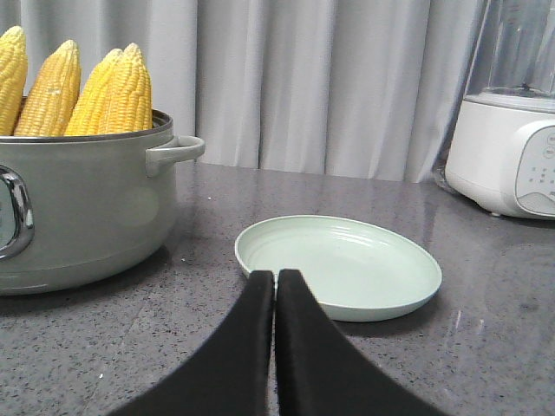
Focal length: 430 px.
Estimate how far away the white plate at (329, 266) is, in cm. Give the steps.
True span: about 18.8 cm
Edge pixels: (235, 245), (436, 290)
Span in pixels = sqrt((436 - 235)^2 + (290 - 245)^2) = 206 px
Depth = focal length * true span / span in pixels = 430 * 18.8 / 206 = 39.2 cm
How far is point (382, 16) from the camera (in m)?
0.750
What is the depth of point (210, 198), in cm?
63.5
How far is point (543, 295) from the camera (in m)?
0.436
